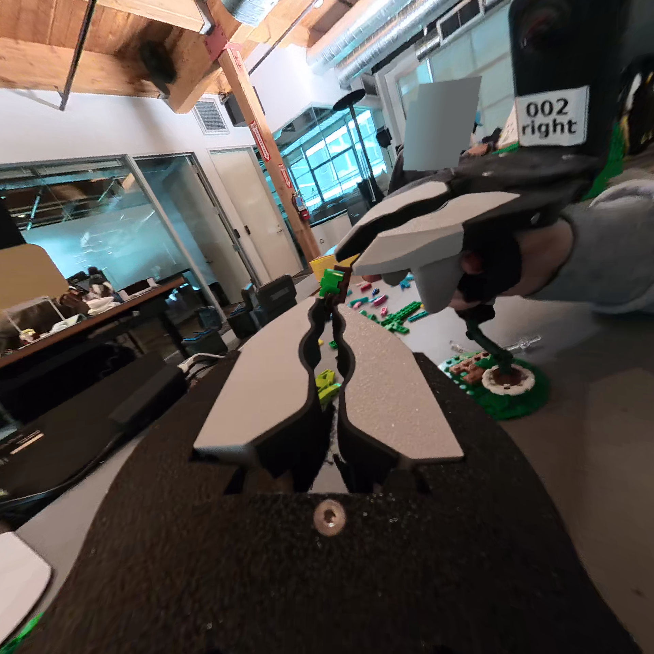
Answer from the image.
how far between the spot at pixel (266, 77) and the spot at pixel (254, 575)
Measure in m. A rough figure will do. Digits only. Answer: 5.88
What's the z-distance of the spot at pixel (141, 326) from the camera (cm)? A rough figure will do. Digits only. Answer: 409
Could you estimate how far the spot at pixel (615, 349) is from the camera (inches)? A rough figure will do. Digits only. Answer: 7
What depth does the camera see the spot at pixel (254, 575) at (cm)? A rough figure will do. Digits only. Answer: 4
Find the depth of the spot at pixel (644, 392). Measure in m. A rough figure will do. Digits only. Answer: 0.16
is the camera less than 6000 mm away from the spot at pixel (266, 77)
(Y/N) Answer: Y.
